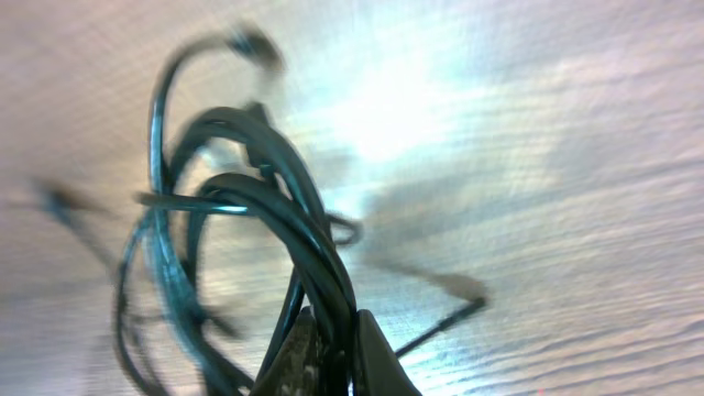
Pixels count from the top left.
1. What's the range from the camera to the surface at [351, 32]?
21.9cm.
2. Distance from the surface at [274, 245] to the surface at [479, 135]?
Roughly 14.6cm.
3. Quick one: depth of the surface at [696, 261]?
Close to 20.5cm.
